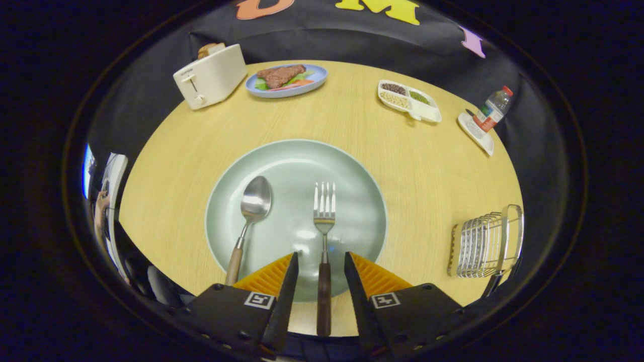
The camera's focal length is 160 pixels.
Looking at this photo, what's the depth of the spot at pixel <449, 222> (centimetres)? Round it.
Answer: Depth: 19cm.
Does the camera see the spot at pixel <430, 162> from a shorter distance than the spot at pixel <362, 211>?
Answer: No
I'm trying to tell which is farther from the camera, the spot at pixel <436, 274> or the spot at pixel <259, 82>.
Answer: That's the spot at pixel <259, 82>.
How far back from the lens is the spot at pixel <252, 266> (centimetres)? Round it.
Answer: 15cm.
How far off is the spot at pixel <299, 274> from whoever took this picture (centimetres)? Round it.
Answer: I'd estimate 15cm.
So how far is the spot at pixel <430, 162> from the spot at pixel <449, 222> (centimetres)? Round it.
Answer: It's about 12cm.
